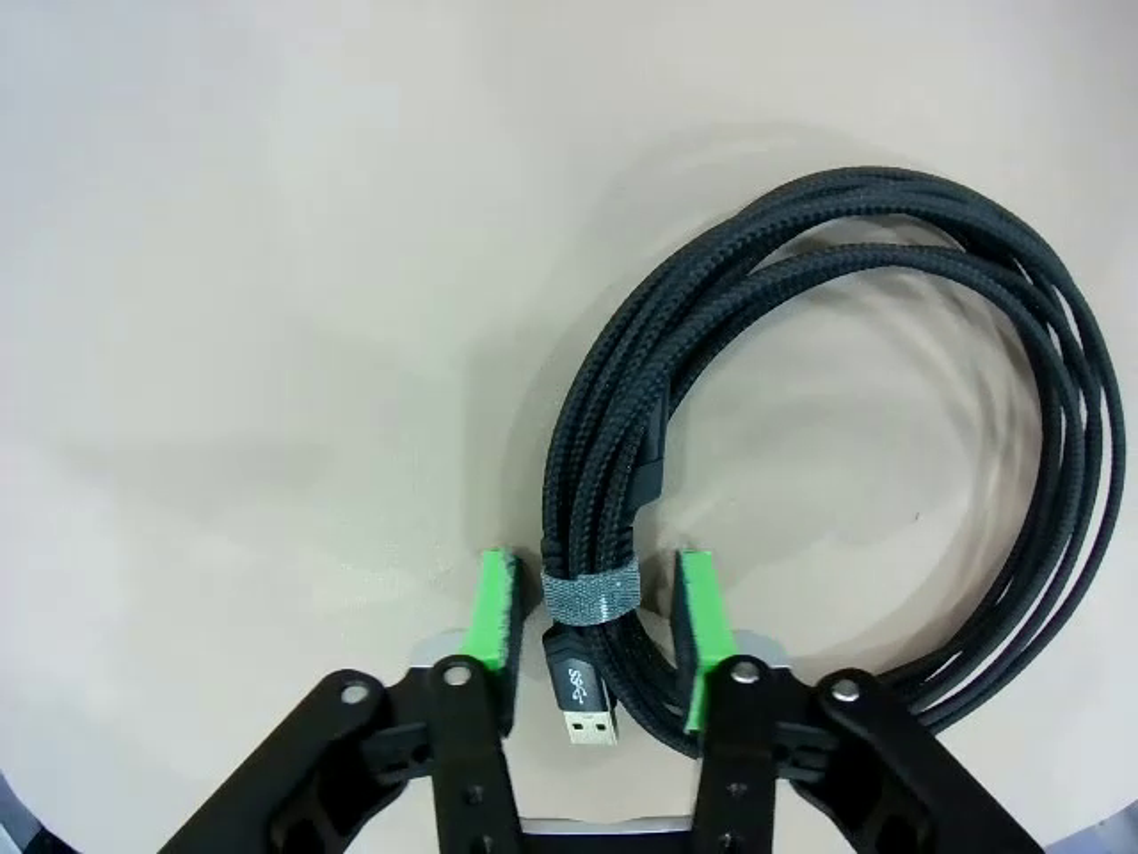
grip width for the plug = 1.2 cm
